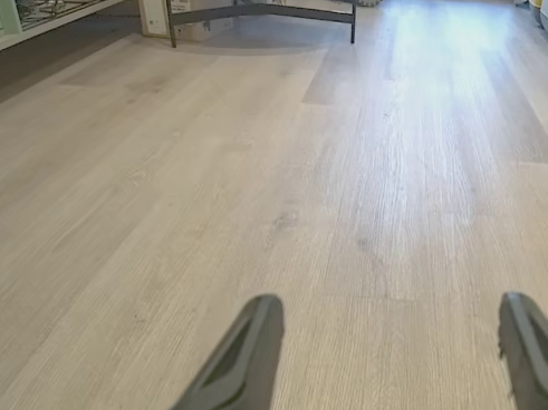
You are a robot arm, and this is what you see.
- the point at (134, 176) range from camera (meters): 1.303
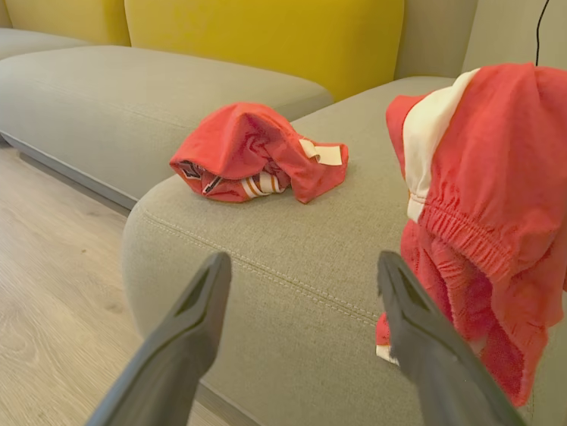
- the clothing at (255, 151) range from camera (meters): 0.435
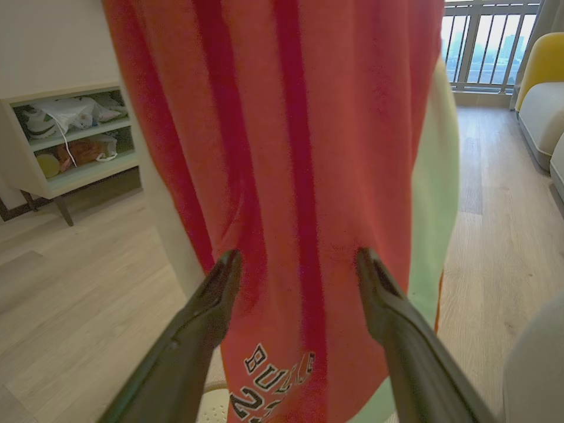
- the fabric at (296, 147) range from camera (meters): 0.117
